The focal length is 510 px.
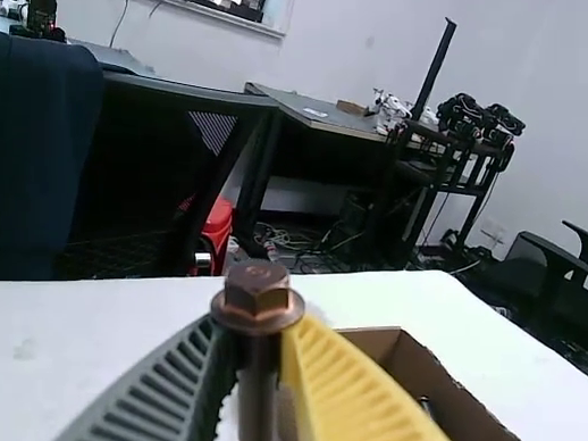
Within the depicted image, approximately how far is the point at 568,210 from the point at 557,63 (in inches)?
26.95

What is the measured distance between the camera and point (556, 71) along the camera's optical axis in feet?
7.908

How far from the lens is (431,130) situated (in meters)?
2.092

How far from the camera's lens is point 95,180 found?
23.57 inches

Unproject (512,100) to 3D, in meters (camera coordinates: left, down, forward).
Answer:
(-1.120, -0.614, 2.667)

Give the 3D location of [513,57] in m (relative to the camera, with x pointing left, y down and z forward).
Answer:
(-1.094, -0.811, 2.596)

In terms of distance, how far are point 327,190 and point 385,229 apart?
13.99 inches

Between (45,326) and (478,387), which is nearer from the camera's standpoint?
(45,326)

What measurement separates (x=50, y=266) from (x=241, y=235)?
1751 millimetres

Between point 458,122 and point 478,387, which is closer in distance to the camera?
point 478,387

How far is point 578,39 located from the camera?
91.85 inches

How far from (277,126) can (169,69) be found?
1.561 feet

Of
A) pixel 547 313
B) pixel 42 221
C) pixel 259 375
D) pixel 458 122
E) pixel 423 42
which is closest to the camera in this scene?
pixel 259 375

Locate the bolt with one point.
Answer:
(257, 304)

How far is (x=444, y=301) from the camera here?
66.4 cm

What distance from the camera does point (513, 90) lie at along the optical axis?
2642 millimetres

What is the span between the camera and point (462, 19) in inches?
96.92

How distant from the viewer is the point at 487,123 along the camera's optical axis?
212.6 cm
